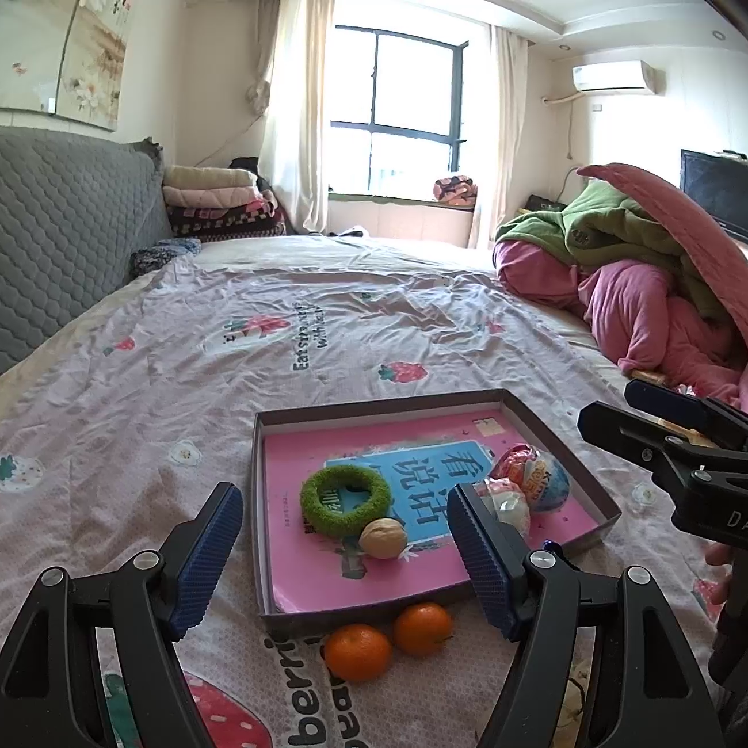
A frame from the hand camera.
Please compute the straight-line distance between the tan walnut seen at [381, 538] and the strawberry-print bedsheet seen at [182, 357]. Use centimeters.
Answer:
40.8 cm
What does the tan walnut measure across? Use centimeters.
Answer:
3.4 cm
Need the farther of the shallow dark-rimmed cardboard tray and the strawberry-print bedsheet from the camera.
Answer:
The strawberry-print bedsheet
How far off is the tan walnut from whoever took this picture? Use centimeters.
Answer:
23.9 cm
